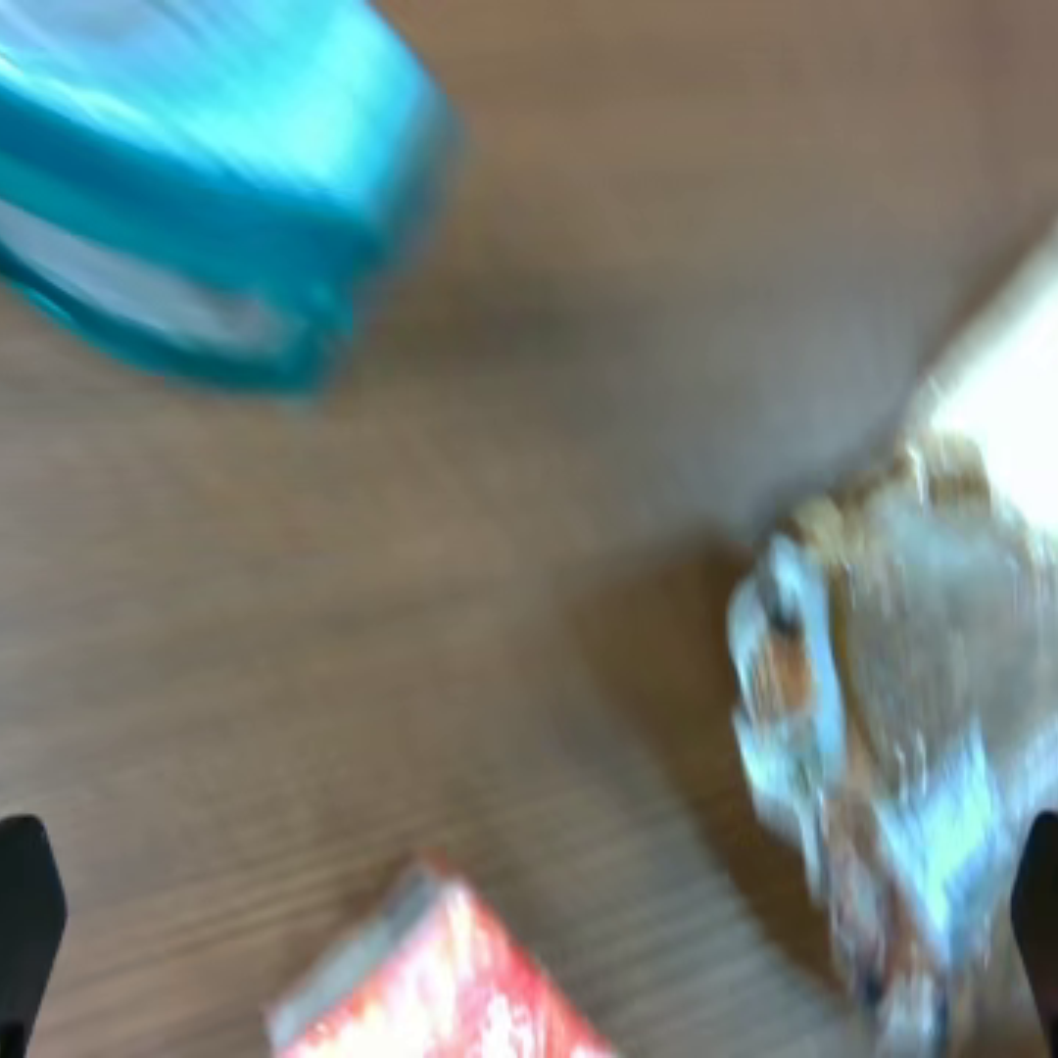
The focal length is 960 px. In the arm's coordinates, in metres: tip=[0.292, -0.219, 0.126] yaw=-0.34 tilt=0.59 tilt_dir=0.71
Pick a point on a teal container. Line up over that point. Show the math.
Teal container: at (163, 177)
Going straight down, the gripper lands at: (349, 697)
Offset right in the image ≈ -0.036 m
Offset up in the image ≈ 0.070 m
Image right, in the arm's axes = (cos(yaw), sin(yaw)) = (cos(-0.34), sin(-0.34)) = (0.943, -0.333)
Image up, in the arm's axes = (-sin(yaw), cos(yaw)) = (0.333, 0.943)
Move = offset right × image right + offset up × image up = -0.036 × (0.943, -0.333) + 0.070 × (0.333, 0.943) = (-0.011, 0.078) m
New position = tip + move = (0.292, -0.219) + (-0.011, 0.078) = (0.281, -0.141) m
Distance to move = √((-0.011)² + 0.078²) = 0.079 m
Lined up already (within 0.02 m)? 0.079 ≥ 0.02, so no
